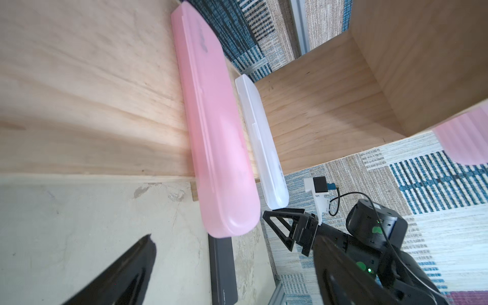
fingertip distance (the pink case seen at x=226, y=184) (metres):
0.041
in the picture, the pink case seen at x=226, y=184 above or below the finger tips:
above
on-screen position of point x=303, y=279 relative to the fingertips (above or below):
below
